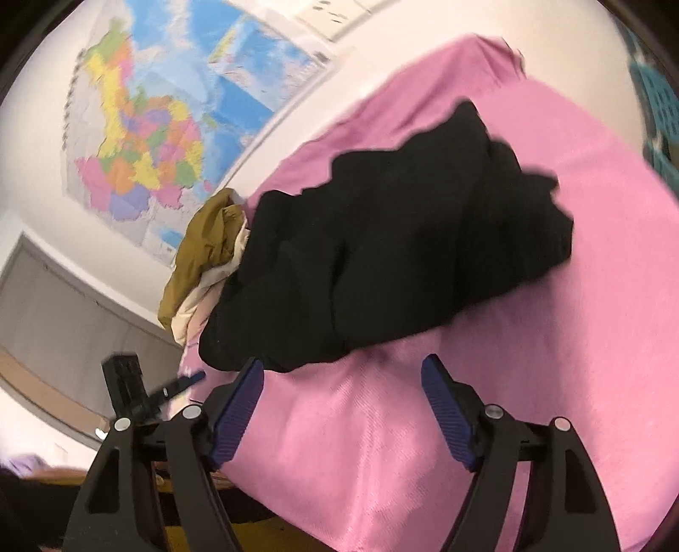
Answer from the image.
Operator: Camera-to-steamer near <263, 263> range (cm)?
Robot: I can't spot any steamer.
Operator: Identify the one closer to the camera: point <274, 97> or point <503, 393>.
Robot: Point <503, 393>.
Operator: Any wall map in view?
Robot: Yes.
